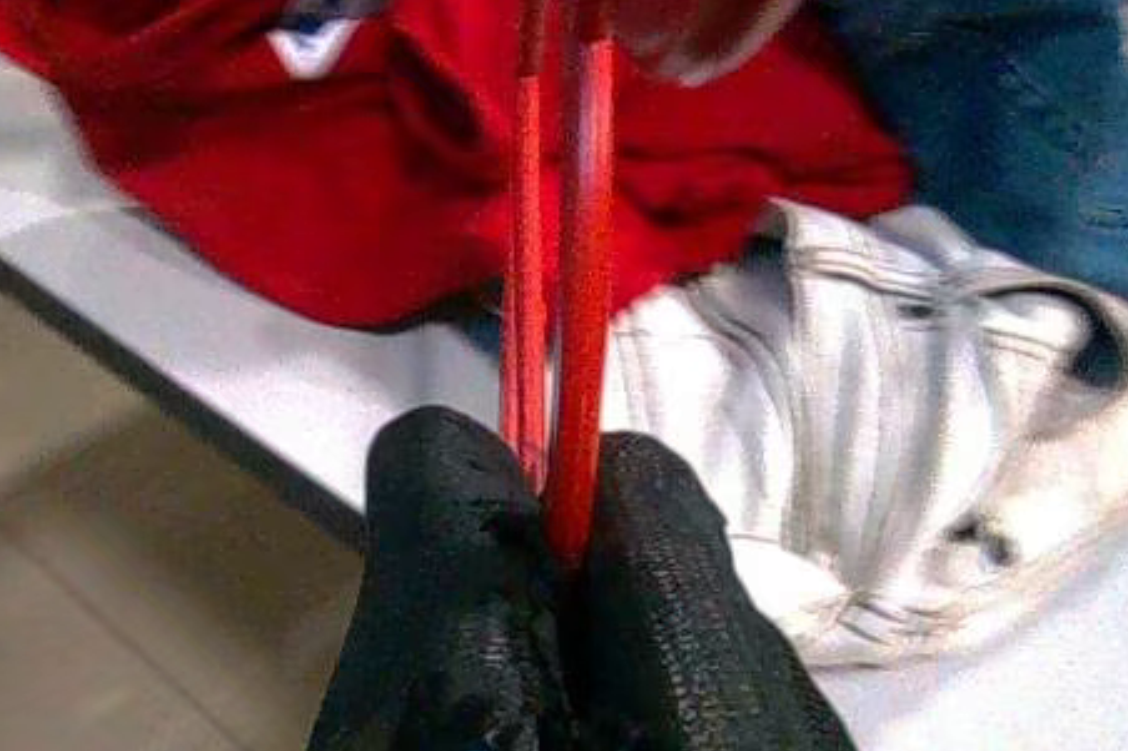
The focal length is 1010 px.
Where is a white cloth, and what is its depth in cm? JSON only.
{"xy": [872, 392], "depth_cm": 28.0}
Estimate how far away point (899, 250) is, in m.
0.32
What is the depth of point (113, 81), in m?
0.35
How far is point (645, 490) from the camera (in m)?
0.08
